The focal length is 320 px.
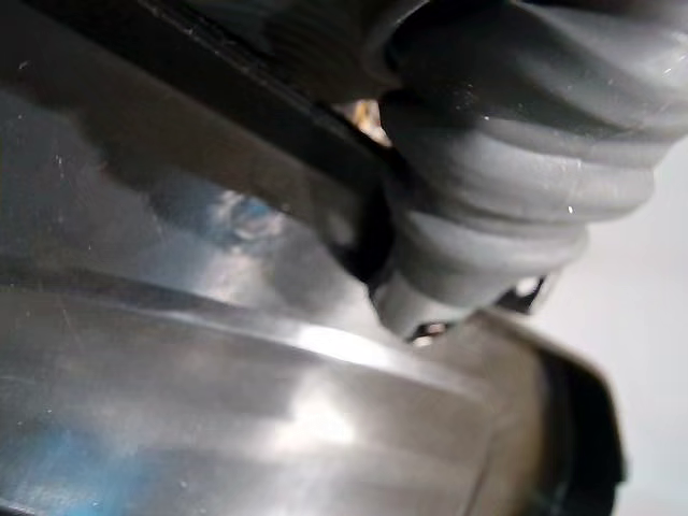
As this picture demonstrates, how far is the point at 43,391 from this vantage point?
0.258 feet

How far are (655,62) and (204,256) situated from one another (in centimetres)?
9.4

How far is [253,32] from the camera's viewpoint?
74 millimetres

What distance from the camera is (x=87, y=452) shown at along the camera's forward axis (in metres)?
0.083

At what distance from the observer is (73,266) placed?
0.259 ft

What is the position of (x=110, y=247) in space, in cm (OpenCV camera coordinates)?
(-6.1, -0.5, 8.1)

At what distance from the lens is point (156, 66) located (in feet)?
0.253

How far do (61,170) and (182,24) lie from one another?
0.144 feet

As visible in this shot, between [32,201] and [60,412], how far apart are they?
0.052 metres

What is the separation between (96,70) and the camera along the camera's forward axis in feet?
0.245

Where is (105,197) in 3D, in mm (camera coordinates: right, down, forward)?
(-61, -17, 79)

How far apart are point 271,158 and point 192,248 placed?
0.032 m

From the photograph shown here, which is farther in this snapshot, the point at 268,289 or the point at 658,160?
the point at 268,289

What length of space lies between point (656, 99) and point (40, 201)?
0.118 meters

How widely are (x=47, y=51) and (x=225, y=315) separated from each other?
0.240 ft

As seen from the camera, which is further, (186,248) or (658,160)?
(186,248)

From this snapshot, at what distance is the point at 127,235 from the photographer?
0.269ft

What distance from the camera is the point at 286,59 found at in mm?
81

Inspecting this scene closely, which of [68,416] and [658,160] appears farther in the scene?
[68,416]

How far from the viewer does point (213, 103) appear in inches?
3.23

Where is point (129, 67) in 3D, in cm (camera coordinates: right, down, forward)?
(-5.3, -4.8, 7.6)
